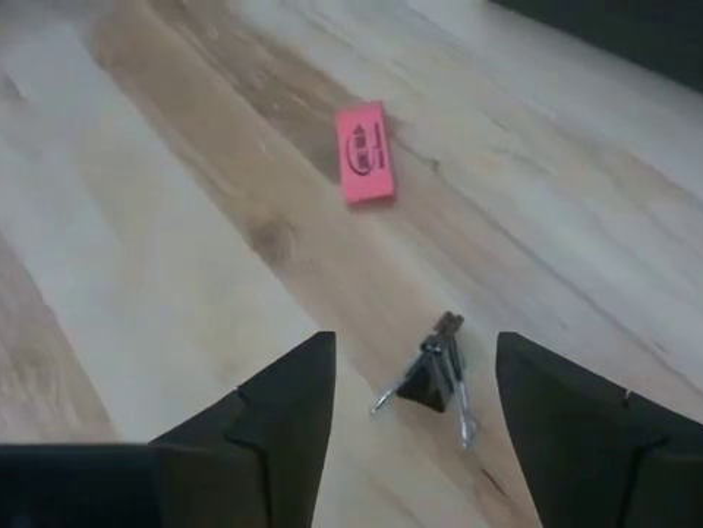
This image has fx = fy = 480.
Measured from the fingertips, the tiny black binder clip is 3.5 cm away.
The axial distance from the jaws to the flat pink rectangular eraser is 10.5 cm.
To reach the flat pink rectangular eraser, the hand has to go left.
